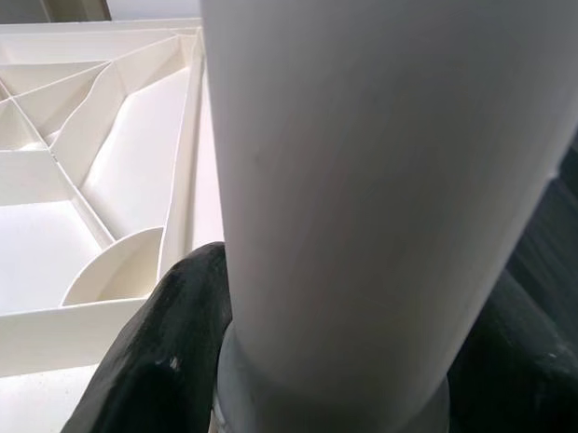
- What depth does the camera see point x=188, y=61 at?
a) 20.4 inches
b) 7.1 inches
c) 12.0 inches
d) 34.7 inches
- c
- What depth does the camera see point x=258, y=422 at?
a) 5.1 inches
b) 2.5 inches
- b
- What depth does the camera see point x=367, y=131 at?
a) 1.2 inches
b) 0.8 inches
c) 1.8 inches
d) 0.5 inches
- c
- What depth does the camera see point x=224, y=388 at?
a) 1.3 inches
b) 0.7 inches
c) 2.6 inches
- c
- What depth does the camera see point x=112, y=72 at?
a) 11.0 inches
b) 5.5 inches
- a
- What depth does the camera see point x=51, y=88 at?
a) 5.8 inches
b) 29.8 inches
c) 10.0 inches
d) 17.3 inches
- c
